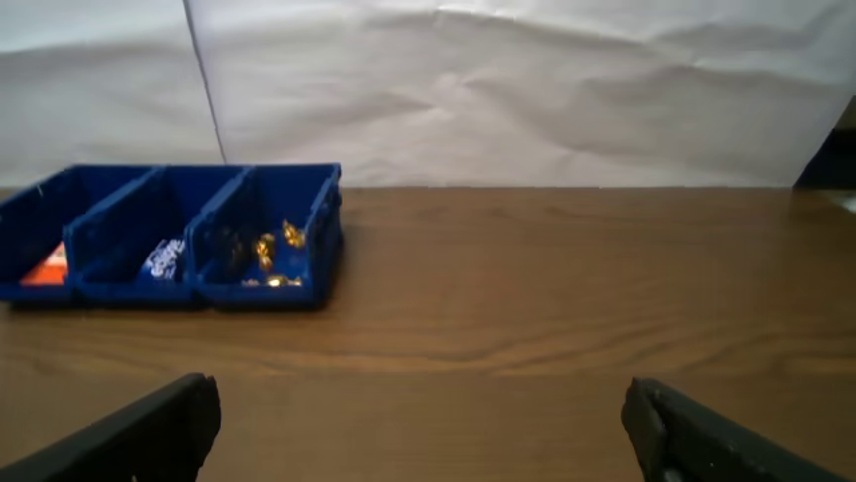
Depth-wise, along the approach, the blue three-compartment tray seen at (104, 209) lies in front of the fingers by 10.6 inches.
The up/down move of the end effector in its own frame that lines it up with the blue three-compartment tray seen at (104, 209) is 3.1 inches down.
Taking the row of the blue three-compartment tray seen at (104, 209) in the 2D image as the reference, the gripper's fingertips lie below it.
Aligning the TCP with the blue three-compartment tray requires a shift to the left.
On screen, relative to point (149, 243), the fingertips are lower.
